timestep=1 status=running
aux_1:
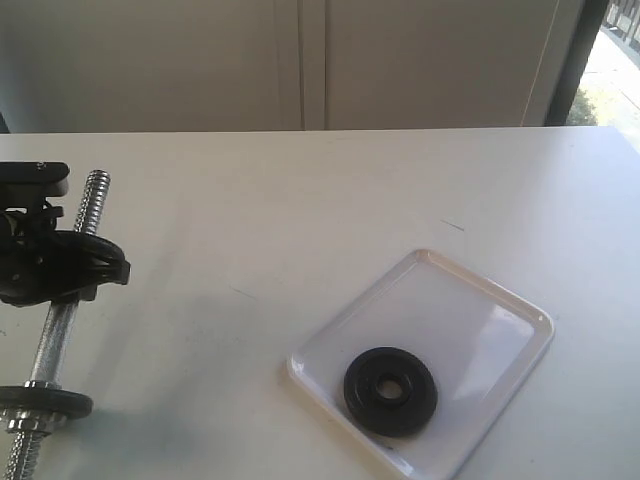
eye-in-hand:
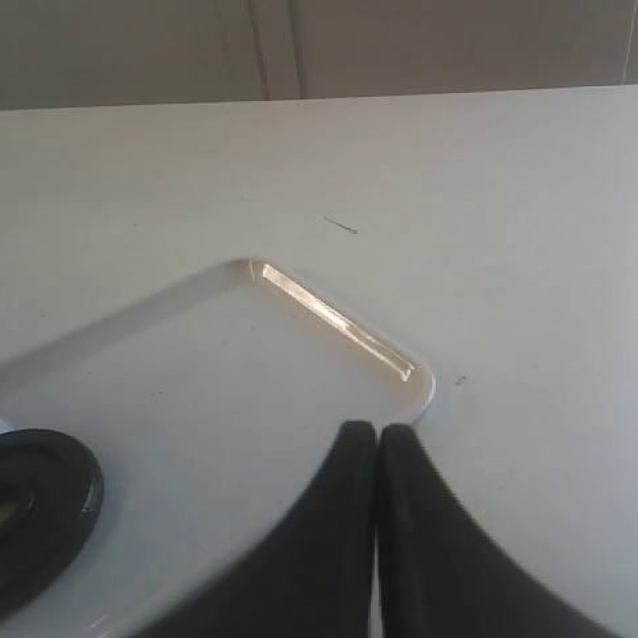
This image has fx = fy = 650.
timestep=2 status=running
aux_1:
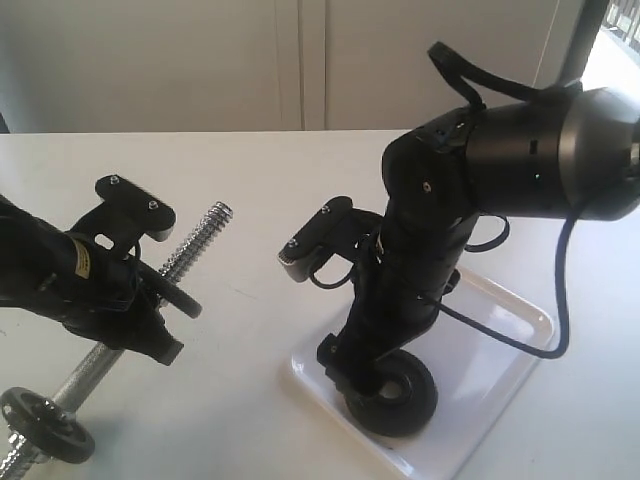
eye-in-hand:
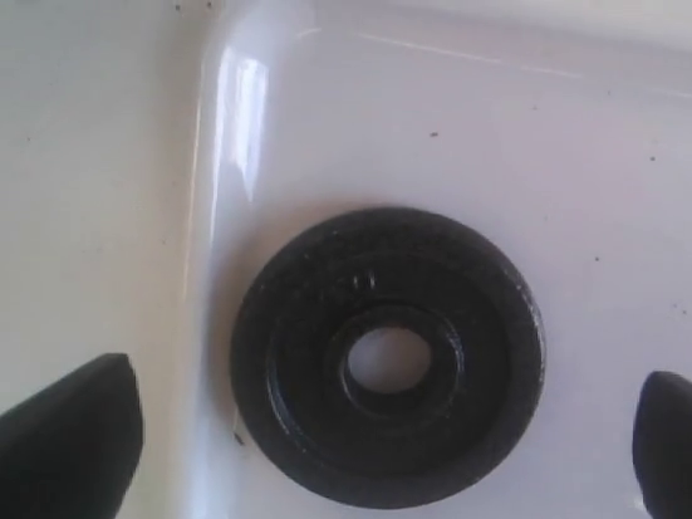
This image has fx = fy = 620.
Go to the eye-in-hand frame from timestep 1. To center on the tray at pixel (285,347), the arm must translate left.
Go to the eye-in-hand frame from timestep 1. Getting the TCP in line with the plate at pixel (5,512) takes 16.7 centimetres to the left and 12.9 centimetres down.
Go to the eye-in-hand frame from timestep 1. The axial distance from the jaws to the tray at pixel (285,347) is 24.2 centimetres.
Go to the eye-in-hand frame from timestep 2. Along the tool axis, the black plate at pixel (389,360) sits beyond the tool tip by 6.5 centimetres.
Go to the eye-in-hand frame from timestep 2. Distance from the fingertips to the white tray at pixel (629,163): 11.2 centimetres.
